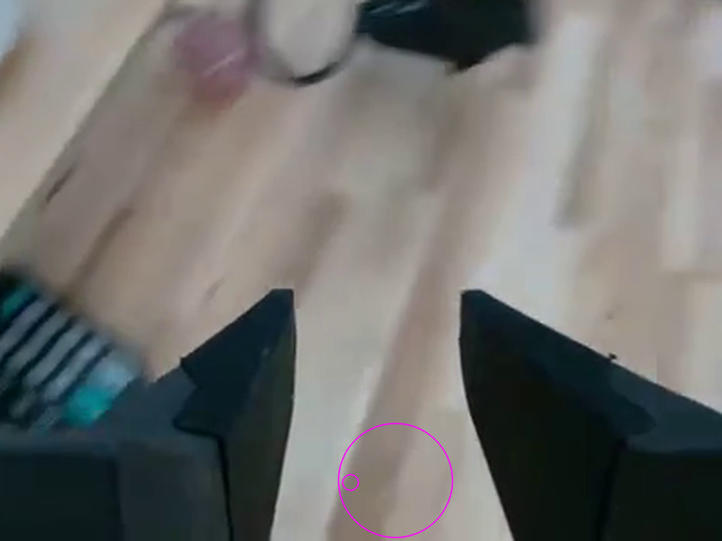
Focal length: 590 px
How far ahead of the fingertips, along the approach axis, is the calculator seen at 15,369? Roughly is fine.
Along the gripper's pointing direction, the calculator seen at 15,369 lies ahead of the fingertips by 20 cm.
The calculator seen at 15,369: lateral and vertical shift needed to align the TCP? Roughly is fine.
Lining up the fingers on the calculator seen at 15,369 means moving them 20 cm to the left and 15 cm down.
